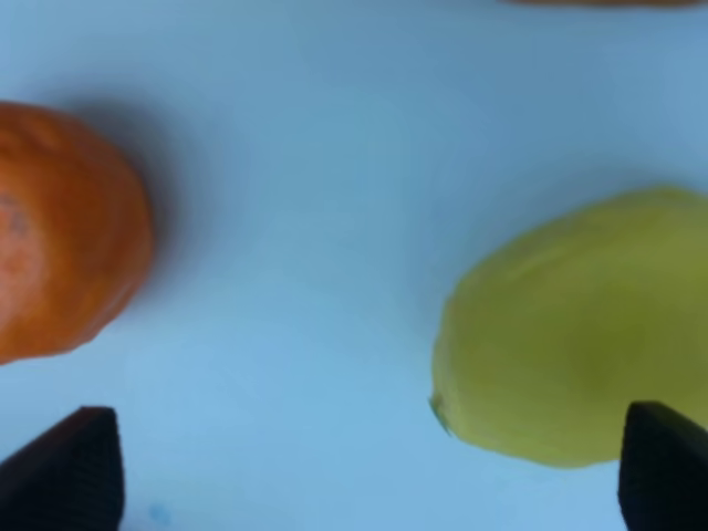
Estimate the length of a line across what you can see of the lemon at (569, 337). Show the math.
Physical span ≈ 5.8 cm
Opposite edges: (569, 215), (569, 466)
Apparent span = 466 − 215 = 251 px
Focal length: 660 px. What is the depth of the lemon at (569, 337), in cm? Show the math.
Distance from the camera = focal length × physical span ÷ apparent span = 660 × 5.8 ÷ 251 = 15.3 cm
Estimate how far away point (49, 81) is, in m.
0.208
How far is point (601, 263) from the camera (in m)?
0.141
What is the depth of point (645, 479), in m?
0.111
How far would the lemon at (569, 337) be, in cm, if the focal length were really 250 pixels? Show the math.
Distance from the camera = focal length × physical span ÷ apparent span = 250 × 5.8 ÷ 251 = 5.8 cm
